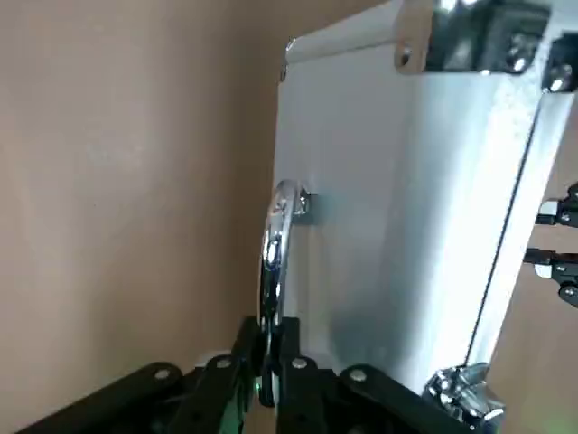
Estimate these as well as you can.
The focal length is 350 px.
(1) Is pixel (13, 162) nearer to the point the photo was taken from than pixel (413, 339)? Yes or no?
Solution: No.
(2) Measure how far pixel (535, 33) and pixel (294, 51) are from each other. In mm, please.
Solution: About 139 mm.
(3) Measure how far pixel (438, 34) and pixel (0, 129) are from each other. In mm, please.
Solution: About 415 mm.
